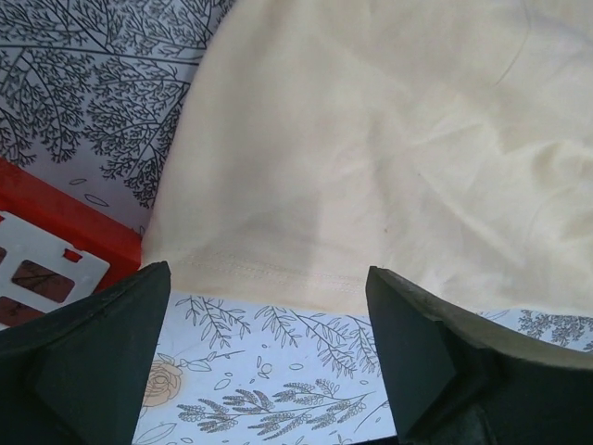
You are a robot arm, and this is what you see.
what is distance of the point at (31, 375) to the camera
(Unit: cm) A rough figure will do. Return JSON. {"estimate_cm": 6}
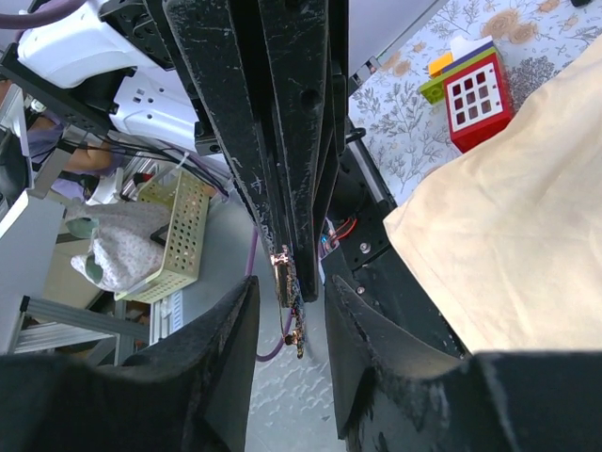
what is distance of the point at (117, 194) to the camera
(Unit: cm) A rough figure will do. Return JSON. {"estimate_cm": 126}
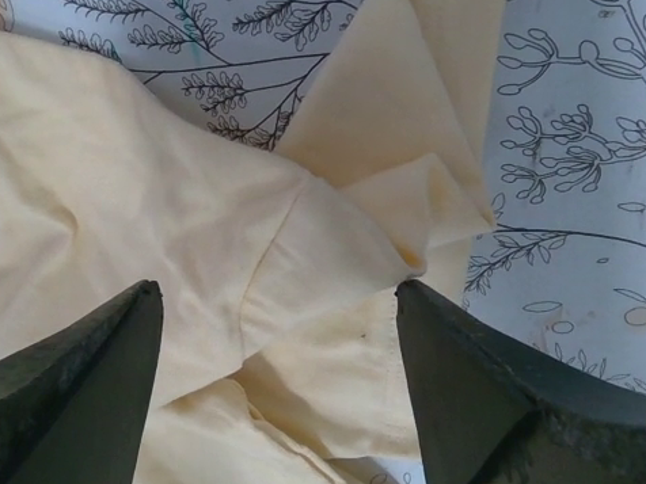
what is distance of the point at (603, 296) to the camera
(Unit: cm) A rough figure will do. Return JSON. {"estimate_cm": 19}
